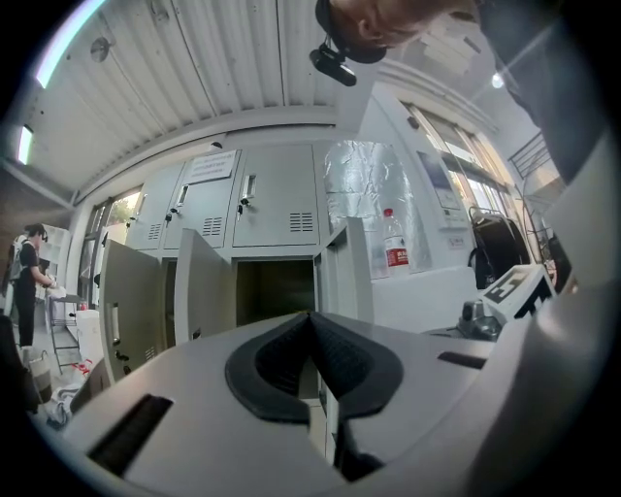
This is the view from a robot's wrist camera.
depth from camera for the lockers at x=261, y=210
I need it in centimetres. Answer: 44.1 cm
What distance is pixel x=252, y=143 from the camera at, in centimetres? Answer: 111.1 cm
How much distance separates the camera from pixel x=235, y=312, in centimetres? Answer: 35.6 cm
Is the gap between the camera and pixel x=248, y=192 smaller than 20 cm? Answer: no
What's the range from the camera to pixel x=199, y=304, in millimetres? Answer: 187 mm
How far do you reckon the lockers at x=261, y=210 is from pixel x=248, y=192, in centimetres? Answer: 8.7 cm
